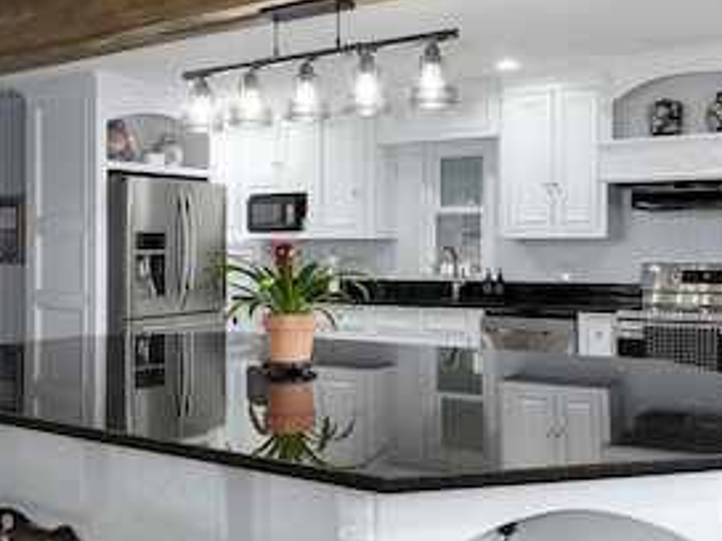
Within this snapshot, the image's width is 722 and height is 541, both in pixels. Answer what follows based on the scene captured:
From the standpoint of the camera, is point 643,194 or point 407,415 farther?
point 643,194

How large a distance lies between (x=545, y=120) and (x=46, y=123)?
3.25 metres

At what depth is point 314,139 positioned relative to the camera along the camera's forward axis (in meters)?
6.47

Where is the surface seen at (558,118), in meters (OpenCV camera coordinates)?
(1.21, -0.93, 5.34)

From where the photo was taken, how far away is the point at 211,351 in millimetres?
3296

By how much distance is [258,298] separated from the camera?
266 centimetres

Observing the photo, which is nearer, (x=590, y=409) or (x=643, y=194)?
(x=590, y=409)

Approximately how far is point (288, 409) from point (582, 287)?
3756 mm

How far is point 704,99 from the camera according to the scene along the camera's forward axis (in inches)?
199

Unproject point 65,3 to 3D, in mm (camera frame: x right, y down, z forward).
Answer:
(-1149, -1043, 3470)

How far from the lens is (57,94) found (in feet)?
19.2

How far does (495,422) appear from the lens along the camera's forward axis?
1.98 m

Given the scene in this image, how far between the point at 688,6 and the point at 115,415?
3158 millimetres

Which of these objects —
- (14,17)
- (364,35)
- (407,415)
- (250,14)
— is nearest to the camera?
(407,415)

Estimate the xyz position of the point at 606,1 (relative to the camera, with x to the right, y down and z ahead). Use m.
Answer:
(1.10, -1.20, 3.86)

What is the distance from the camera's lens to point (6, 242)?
6170 mm

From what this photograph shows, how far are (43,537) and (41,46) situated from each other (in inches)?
81.9

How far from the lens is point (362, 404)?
2258mm

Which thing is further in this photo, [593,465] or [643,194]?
[643,194]

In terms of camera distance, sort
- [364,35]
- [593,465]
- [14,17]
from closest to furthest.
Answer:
[593,465] → [14,17] → [364,35]

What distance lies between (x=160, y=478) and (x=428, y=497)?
993mm

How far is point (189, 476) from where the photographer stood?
230cm

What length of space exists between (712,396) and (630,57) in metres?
3.20
